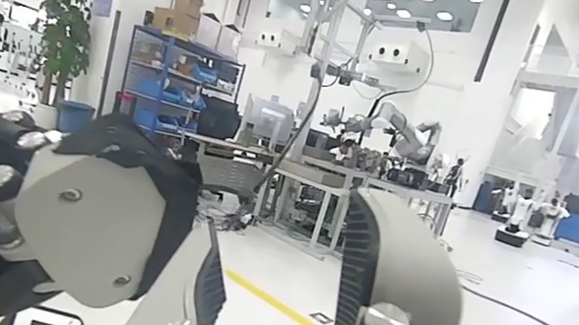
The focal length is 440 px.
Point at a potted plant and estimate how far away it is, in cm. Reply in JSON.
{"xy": [66, 12], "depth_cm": 504.0}
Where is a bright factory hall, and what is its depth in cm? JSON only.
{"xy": [477, 62], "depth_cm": 629.8}
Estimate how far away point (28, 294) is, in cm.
13.2
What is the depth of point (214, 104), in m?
4.802
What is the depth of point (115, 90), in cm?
507.9
